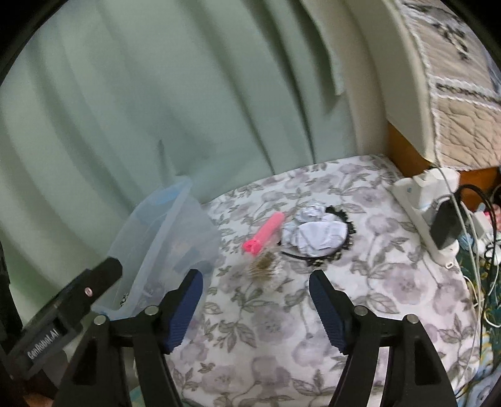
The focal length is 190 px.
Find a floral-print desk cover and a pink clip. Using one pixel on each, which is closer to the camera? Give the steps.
Floral-print desk cover: at (256, 348), depth ≈ 24.2 cm
Pink clip: at (253, 246), depth ≈ 36.8 cm
Compare the depths: 24.2 < 36.8
Closer: floral-print desk cover
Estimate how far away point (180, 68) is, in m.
0.309
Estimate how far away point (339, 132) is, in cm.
41.2
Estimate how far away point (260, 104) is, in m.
0.364
